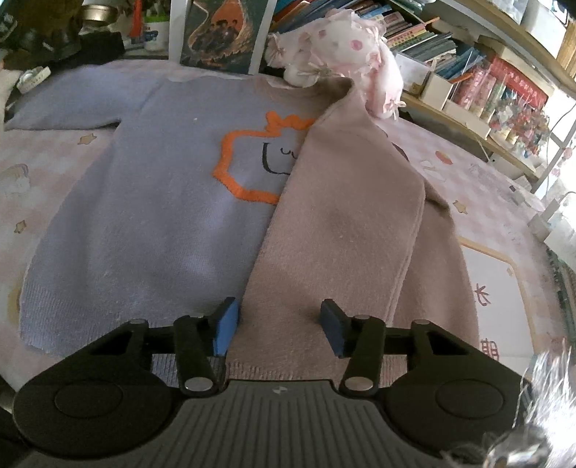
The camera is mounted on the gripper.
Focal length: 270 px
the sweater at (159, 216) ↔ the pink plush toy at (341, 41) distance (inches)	14.9
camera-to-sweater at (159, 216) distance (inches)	7.4
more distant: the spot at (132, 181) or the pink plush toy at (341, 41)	pink plush toy at (341, 41)
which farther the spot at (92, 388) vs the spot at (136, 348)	spot at (136, 348)
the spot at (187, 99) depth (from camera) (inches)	12.2
